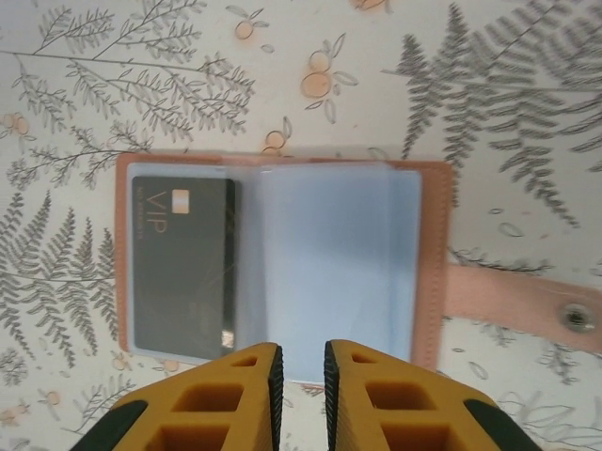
Cropping away the half of the image with the dark VIP credit card at pixel (183, 268), which half would be kept, right or left? Right
When the gripper slides sideways to push the dark VIP credit card at pixel (183, 268), which side of the gripper leads, right or left, from the camera's view? Left
